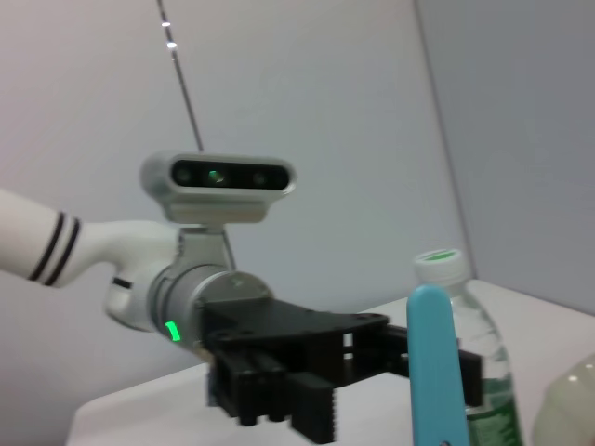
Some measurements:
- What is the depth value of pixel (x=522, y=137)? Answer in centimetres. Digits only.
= 67.8
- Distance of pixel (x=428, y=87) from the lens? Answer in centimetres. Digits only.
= 82.9
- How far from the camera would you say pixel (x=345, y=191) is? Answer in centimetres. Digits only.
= 83.1
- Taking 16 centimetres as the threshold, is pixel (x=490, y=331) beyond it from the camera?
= Yes.
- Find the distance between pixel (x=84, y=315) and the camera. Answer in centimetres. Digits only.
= 76.9
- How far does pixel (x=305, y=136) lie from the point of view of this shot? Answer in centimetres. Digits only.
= 81.2
